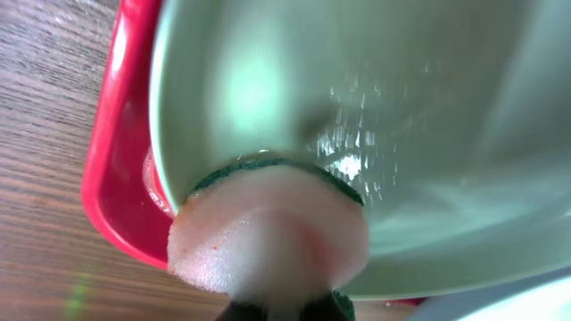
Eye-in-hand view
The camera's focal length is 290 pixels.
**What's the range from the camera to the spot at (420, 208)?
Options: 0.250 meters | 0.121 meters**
0.121 meters

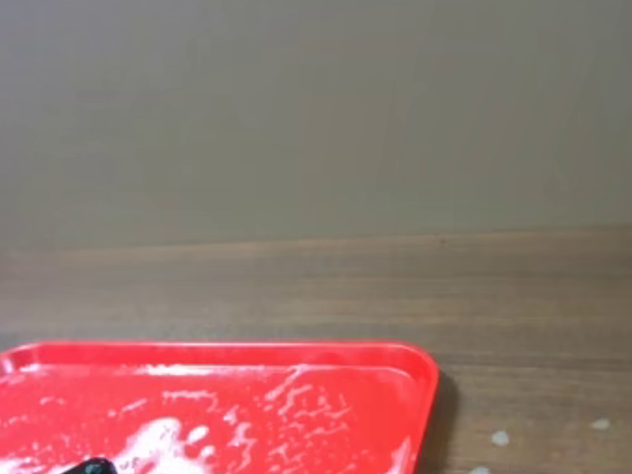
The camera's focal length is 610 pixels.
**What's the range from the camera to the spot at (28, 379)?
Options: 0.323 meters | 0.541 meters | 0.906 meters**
0.541 meters

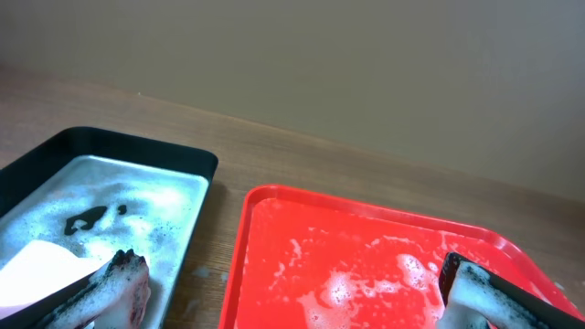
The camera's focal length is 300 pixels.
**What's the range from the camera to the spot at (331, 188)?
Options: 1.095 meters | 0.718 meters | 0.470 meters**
0.470 meters

